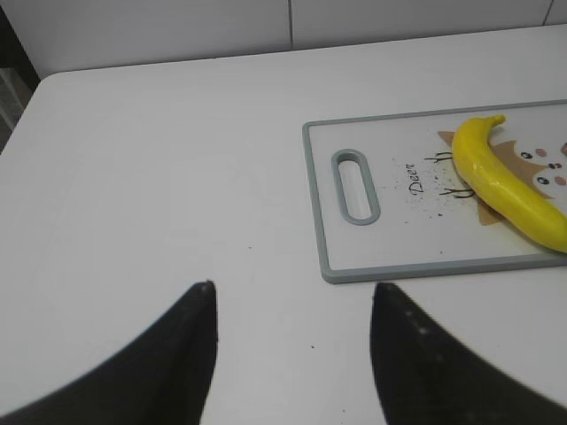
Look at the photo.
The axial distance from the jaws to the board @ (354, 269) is 0.25 metres.
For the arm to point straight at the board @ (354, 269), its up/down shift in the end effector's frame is 0.13 metres down.
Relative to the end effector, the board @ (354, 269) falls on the right.
